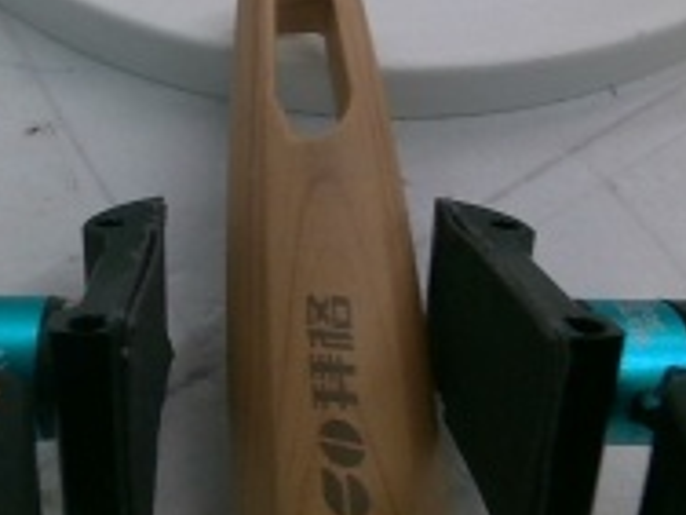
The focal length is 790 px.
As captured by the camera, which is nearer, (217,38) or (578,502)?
(578,502)

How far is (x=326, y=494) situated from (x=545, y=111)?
0.074m

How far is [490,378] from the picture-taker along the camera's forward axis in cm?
8.0

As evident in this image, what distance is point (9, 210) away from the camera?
0.111 meters

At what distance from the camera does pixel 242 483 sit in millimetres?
84

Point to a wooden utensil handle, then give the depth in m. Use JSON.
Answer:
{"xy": [322, 337], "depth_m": 0.085}

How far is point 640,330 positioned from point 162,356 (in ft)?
0.155

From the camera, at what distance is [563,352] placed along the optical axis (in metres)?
0.069

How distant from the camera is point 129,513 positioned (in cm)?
7.3

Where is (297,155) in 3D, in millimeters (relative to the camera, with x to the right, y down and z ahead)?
(-6, -12, 93)

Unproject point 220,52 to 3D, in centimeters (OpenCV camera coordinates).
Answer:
(-1.8, -3.0, 11.5)

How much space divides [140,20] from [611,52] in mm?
70

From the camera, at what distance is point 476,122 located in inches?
4.97

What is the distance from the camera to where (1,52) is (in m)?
0.121

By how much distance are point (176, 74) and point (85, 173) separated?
0.069 feet

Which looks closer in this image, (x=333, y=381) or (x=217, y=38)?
(x=333, y=381)

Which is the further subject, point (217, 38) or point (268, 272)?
point (217, 38)

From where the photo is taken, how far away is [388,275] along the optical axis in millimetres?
89
